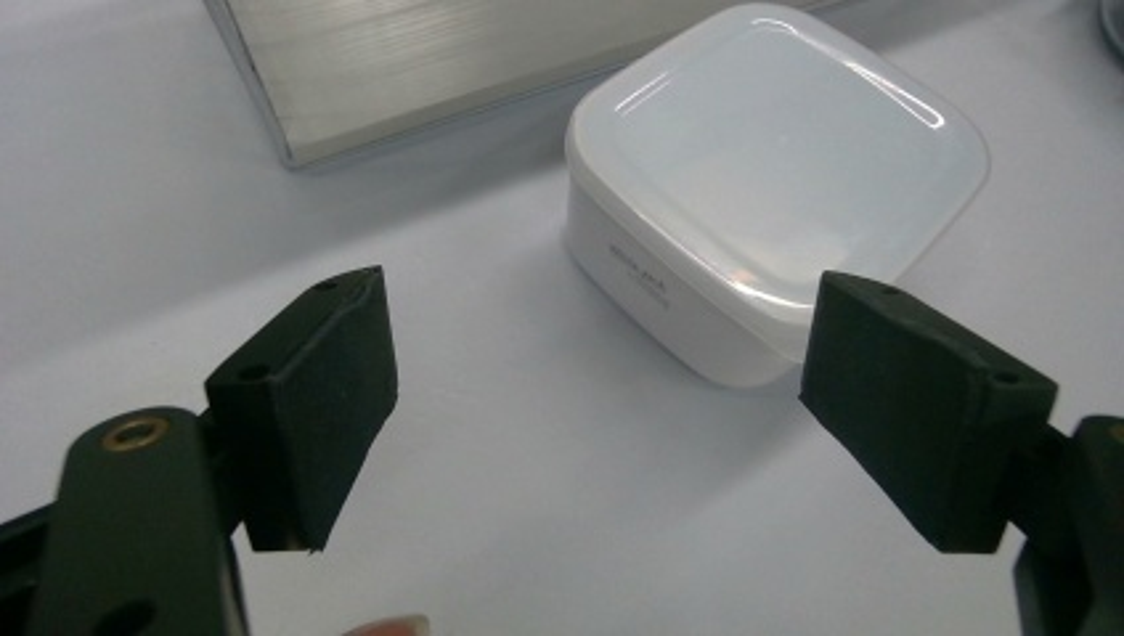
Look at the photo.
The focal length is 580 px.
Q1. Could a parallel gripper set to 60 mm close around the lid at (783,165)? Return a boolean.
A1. false

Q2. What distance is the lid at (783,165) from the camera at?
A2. I'd estimate 18.4 cm.

